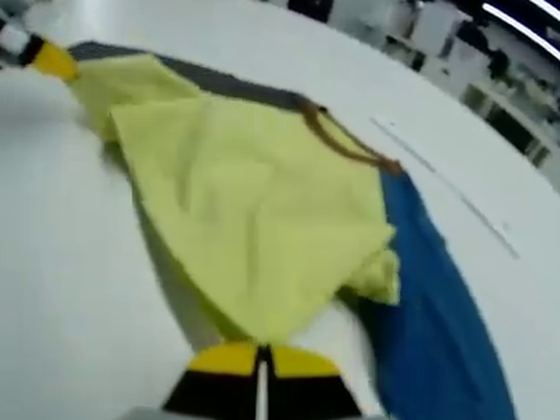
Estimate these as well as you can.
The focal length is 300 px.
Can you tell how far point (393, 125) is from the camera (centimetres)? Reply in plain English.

42.7 centimeters or so.

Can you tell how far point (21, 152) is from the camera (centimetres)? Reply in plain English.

19.2 centimeters or so.

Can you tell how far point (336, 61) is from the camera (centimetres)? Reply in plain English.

63.3 centimeters or so.

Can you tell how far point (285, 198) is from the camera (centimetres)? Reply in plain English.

23.4 centimeters or so.

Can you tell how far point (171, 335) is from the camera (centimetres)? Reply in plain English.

14.2 centimeters or so.

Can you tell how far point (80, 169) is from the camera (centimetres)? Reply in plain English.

20.0 centimeters or so.

